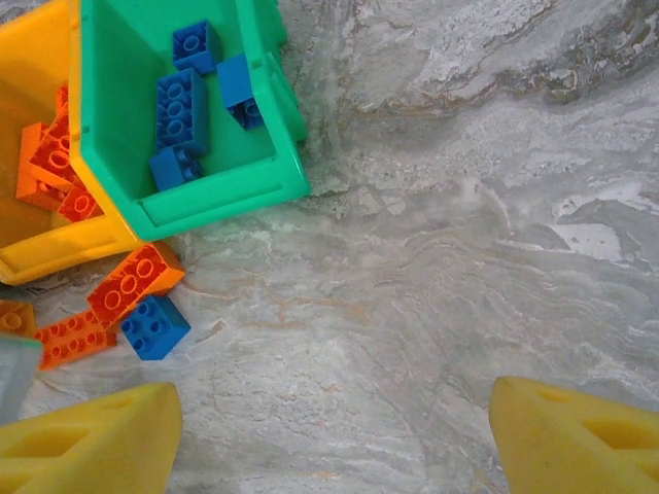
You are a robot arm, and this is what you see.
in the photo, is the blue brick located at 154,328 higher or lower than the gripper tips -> The blue brick located at 154,328 is higher in the photo.
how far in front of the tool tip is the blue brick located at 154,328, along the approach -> Approximately 14.5 cm.
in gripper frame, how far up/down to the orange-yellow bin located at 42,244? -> Move the gripper 4.4 cm down.
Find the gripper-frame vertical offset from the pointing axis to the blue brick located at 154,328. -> It's 8.8 cm down.
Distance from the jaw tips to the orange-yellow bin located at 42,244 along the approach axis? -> The orange-yellow bin: 18.2 cm.
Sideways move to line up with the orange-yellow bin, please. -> My estimate is 20.0 cm left.
